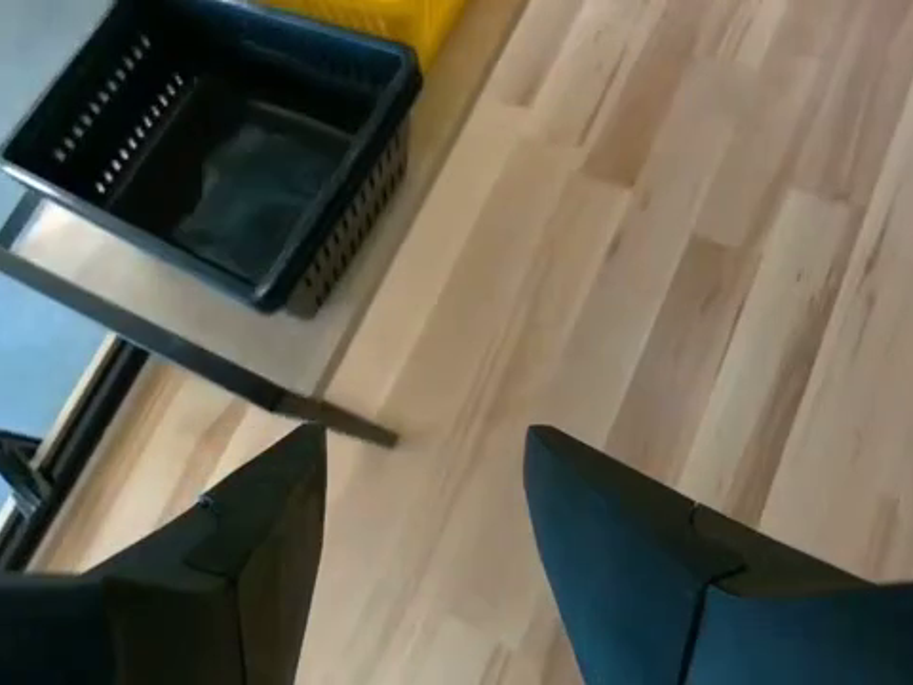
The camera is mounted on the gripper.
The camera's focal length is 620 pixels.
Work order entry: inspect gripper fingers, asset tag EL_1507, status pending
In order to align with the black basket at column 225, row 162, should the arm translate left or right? left
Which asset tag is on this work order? Asset tag EL_1507
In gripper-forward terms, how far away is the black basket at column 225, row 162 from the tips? ~8.3 inches
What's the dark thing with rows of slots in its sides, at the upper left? It's an empty-looking plastic basket.
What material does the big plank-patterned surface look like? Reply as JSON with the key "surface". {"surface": "light wood"}
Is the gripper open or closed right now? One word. Open
